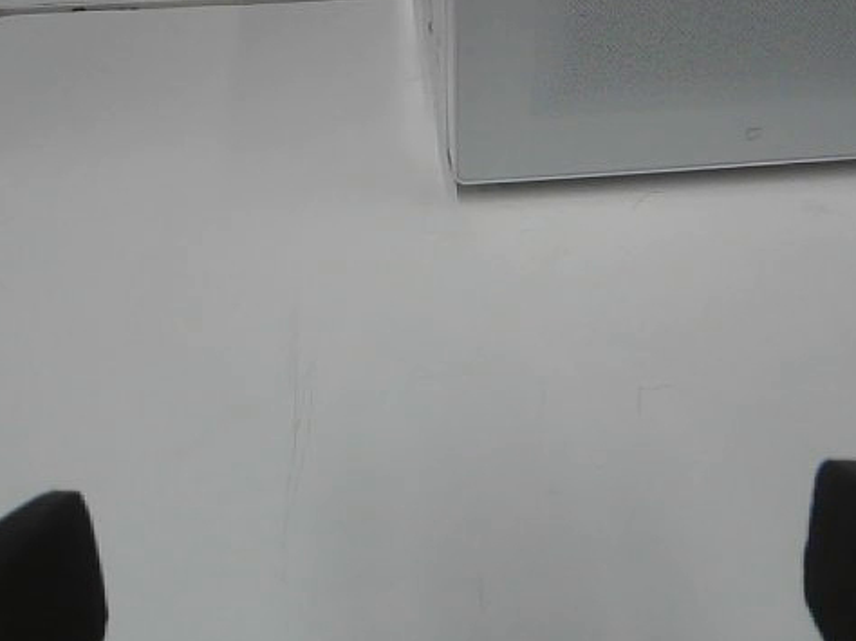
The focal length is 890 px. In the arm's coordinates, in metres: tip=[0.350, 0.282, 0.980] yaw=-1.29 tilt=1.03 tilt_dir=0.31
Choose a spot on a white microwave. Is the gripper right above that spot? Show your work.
White microwave: at (734, 53)
Where the gripper would land: below the picture
Offset right in the picture: about 0.141 m
Offset up in the picture: about 0.350 m
Picture right, in the arm's axes = (cos(yaw), sin(yaw)) = (cos(-1.29), sin(-1.29)) = (0.277, -0.961)
Picture up, in the arm's axes = (-sin(yaw), cos(yaw)) = (0.961, 0.277)
Move = offset right * picture right + offset up * picture up = 0.141 * (0.277, -0.961) + 0.350 * (0.961, 0.277) = (0.375, -0.039) m
Target = tip + move = (0.350, 0.282) + (0.375, -0.039) = (0.725, 0.243) m
Length of the move = sqrt(0.375^2 + (-0.039)^2) = 0.377 m
Lined up (within 0.02 m)? 0.377 >= 0.02, so no
